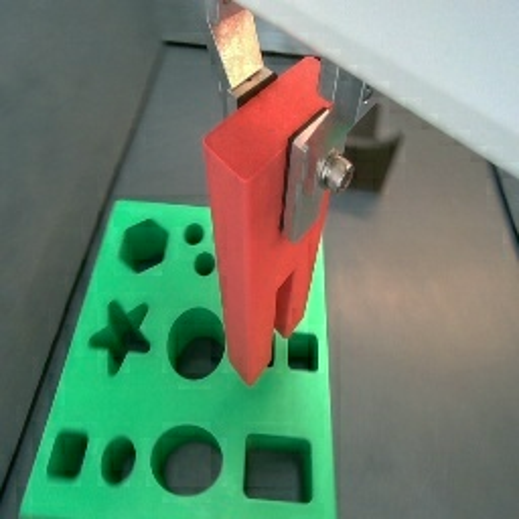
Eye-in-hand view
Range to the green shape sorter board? 25.7 cm
